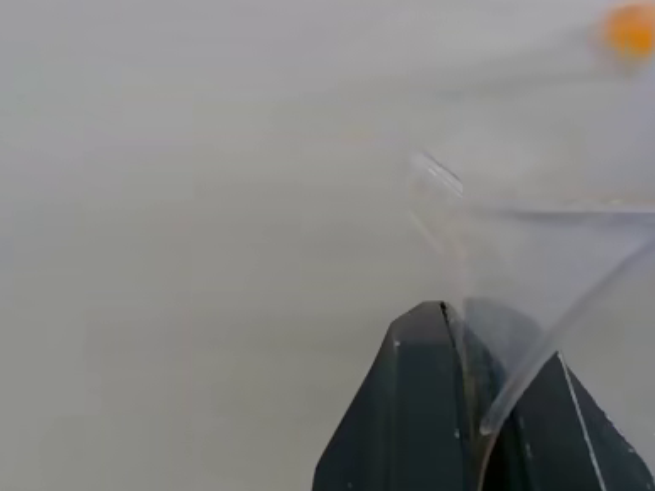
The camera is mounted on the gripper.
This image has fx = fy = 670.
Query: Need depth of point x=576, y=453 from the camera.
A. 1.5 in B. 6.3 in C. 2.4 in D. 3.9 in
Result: C.
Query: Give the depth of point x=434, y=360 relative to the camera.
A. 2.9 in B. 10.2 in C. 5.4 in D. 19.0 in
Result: A.
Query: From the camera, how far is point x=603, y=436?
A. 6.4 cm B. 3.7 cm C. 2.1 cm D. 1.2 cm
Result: A.
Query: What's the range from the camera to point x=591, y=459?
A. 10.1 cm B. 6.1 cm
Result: B.
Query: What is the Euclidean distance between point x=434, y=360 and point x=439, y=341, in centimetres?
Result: 0.4 cm
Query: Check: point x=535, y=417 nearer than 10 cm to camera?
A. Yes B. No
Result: A.
